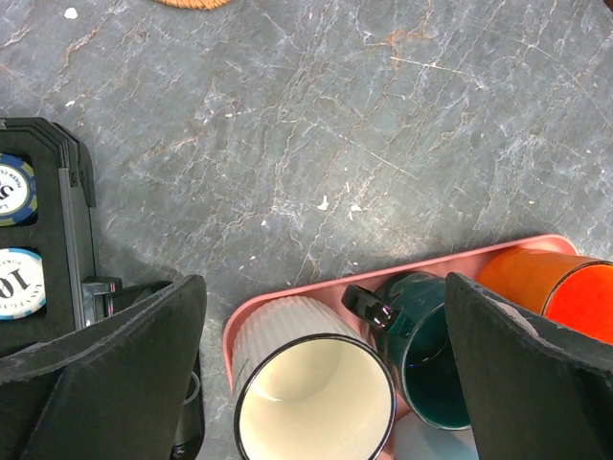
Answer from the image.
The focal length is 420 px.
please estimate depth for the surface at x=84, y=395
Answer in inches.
Approx. 3.0 in.
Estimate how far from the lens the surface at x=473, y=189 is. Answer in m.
Approx. 0.333 m.
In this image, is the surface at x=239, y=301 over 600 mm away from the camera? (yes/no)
No.
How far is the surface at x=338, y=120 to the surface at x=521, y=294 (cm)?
Approx. 17.9 cm.
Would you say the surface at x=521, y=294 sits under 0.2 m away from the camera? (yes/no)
No.
